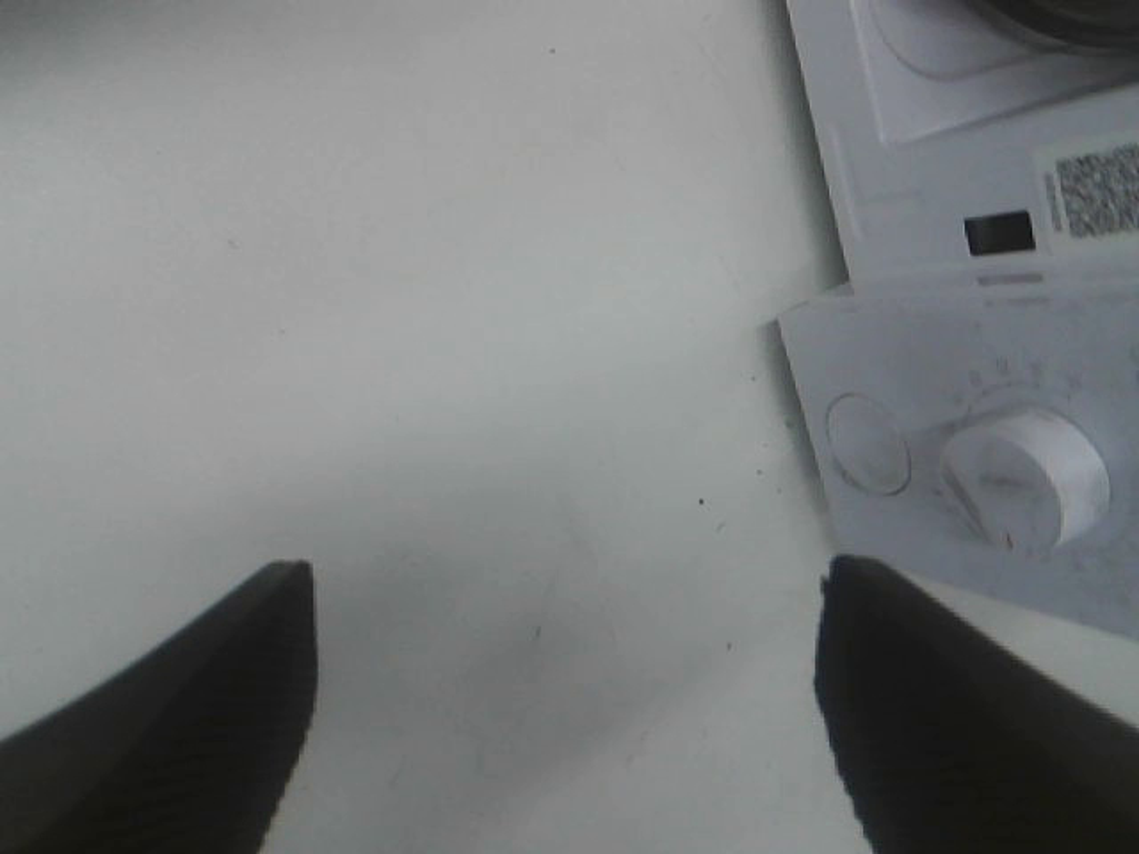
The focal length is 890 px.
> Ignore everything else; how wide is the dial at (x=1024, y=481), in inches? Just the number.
1.3
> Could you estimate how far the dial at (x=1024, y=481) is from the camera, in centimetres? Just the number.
22.1
